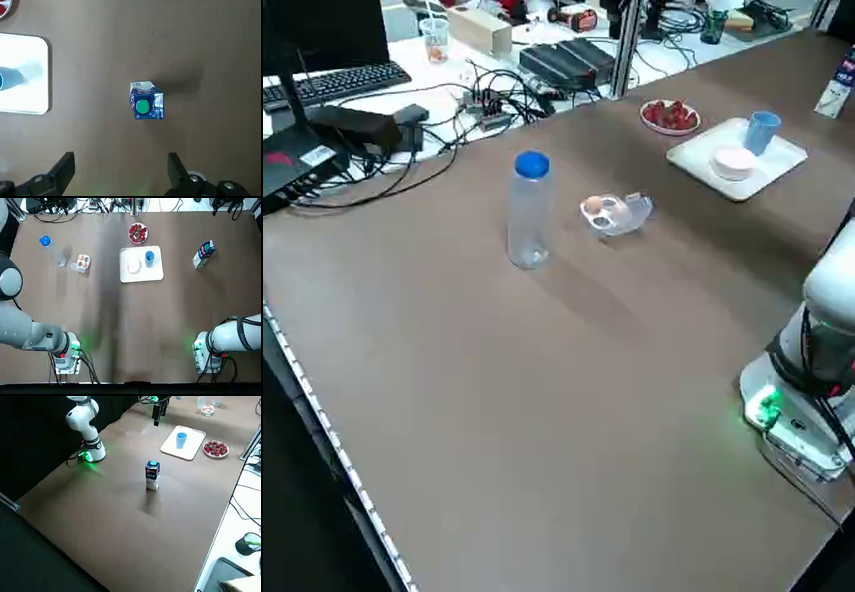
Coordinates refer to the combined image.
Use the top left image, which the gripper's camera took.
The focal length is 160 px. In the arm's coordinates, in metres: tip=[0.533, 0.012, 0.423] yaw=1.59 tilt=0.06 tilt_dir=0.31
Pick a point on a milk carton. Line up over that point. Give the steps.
Milk carton: pixel (146, 105)
Going straight down, the gripper lands at: (126, 93)
Offset right in the image ≈ 0.049 m
Offset up in the image ≈ -0.003 m
Image right, in the arm's axes = (cos(yaw), sin(yaw)) = (cos(1.59), sin(1.59)) = (-0.019, 1.000)
Image up, in the arm's axes = (-sin(yaw), cos(yaw)) = (-1.000, -0.019)
Move = offset right × image right + offset up × image up = 0.049 × (-0.019, 1.000) + (-0.003) × (-1.000, -0.019) = (0.002, 0.049) m
New position = tip + move = (0.533, 0.012) + (0.002, 0.049) = (0.535, 0.061) m
Length of the move = √(0.002² + 0.049²) = 0.049 m
Lined up to begin with (within 0.02 m)? 0.049 ≥ 0.02, so no
